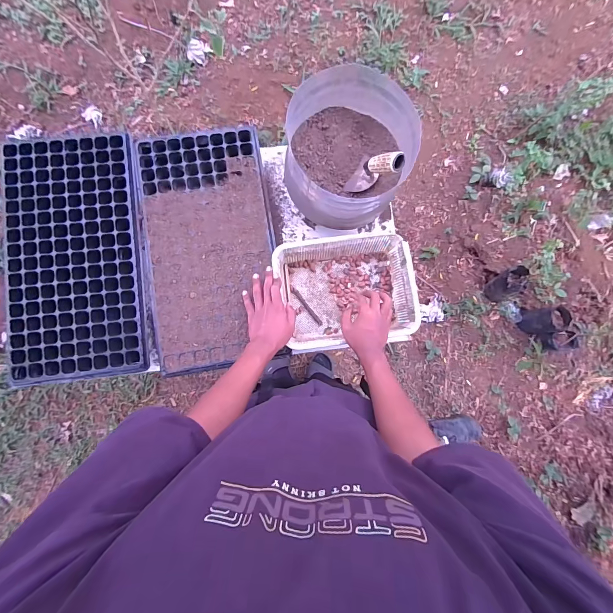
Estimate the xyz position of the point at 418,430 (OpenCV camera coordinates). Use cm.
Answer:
(15.6, 17.4, 43.9)

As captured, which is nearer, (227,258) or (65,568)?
(65,568)

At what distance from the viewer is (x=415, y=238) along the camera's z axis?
153.2 centimetres

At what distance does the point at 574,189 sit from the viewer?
1454 mm

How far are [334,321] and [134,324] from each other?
0.43 metres

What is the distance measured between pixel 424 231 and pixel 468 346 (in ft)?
1.91

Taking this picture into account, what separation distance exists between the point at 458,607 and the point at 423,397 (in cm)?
135.2

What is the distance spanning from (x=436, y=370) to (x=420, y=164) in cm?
100.6

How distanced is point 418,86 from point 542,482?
1.93 meters

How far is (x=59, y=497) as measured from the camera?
24.9 centimetres

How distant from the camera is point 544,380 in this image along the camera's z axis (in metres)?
1.50

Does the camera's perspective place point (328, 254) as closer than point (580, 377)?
Yes

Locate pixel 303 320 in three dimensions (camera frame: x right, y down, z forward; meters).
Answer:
(-0.006, 0.033, 0.716)

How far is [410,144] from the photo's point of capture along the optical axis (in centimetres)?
59.3

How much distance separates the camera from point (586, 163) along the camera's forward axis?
1.44 metres

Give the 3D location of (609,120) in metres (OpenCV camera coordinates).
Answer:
(1.385, -0.851, 1.435)

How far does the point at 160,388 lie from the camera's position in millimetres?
1432

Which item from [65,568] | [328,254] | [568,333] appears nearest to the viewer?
[65,568]

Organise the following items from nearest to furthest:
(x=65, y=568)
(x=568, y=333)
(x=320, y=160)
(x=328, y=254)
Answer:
(x=65, y=568) < (x=320, y=160) < (x=328, y=254) < (x=568, y=333)

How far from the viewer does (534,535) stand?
22.1 centimetres

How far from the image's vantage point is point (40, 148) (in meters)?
0.69

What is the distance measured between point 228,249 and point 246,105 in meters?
1.12

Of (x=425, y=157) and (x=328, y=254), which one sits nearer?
(x=328, y=254)
